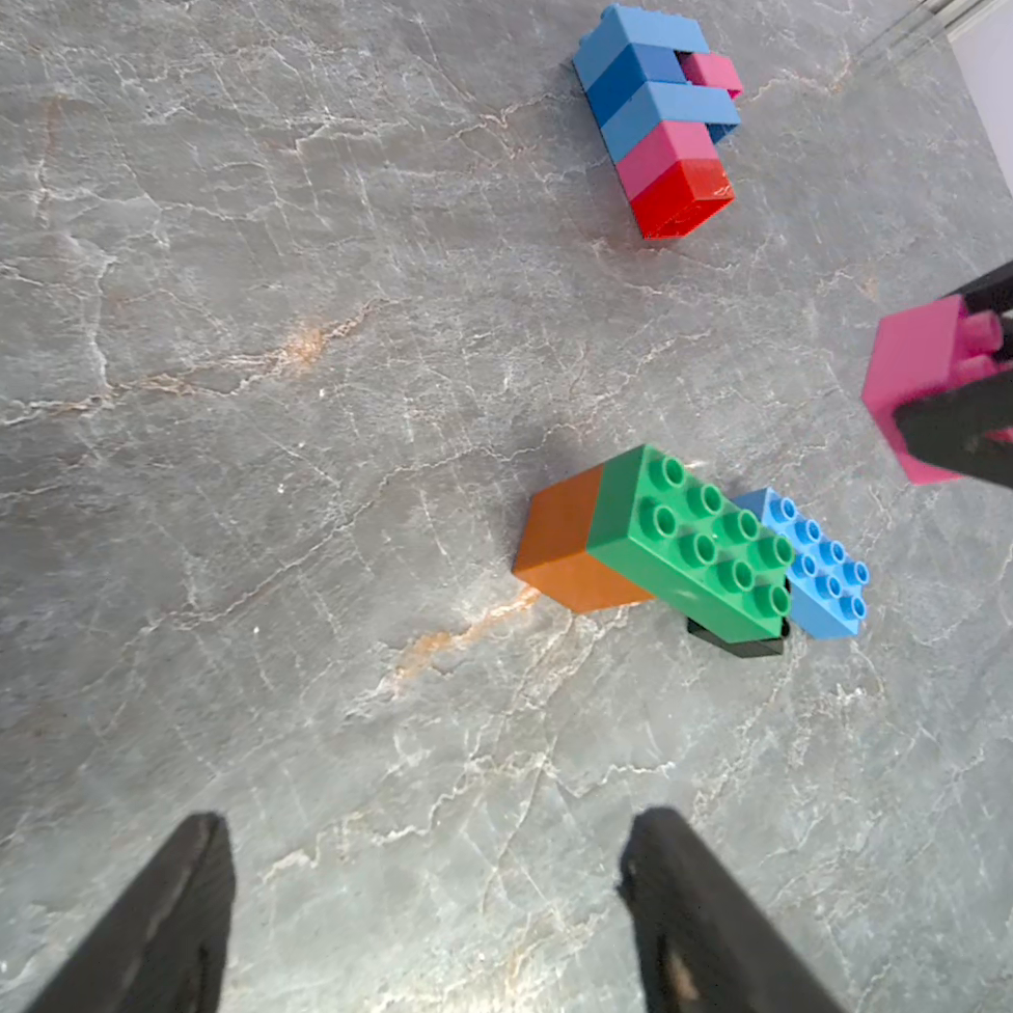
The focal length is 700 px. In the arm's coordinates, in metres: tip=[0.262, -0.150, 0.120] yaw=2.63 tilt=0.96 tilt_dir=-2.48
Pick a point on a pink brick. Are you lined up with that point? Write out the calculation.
Pink brick: at (676, 140)
Going straight down, the gripper lands at: (219, 809)
Gap right in the picture ≈ 0.170 m
Gap up in the picture ≈ 0.253 m
Picture right, in the arm's axes = (cos(yaw), sin(yaw)) = (cos(2.63), sin(2.63)) = (-0.872, 0.490)
Picture up, in the arm's axes = (-sin(yaw), cos(yaw)) = (-0.490, -0.872)
Move = gap right × picture right + gap up × picture up = 0.170 × (-0.872, 0.490) + 0.253 × (-0.490, -0.872) = (-0.272, -0.137) m
Target = tip + move = (0.262, -0.150) + (-0.272, -0.137) = (-0.010, -0.287) m
Distance to move = √((-0.272)² + (-0.137)²) = 0.305 m
Lined up (within 0.02 m)? 0.305 ≥ 0.02, so no
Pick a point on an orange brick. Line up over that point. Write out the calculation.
Orange brick: at (551, 559)
Going straight down, the gripper lands at: (219, 809)
Gap right in the picture ≈ 0.096 m
Gap up in the picture ≈ 0.068 m
Picture right, in the arm's axes = (cos(yaw), sin(yaw)) = (cos(2.63), sin(2.63)) = (-0.872, 0.490)
Picture up, in the arm's axes = (-sin(yaw), cos(yaw)) = (-0.490, -0.872)
Move = gap right × picture right + gap up × picture up = 0.096 × (-0.872, 0.490) + 0.068 × (-0.490, -0.872) = (-0.117, -0.012) m
Target = tip + move = (0.262, -0.150) + (-0.117, -0.012) = (0.145, -0.162) m
Distance to move = √((-0.117)² + (-0.012)²) = 0.118 m
Lined up before the move (within 0.02 m)? 0.118 ≥ 0.02, so no
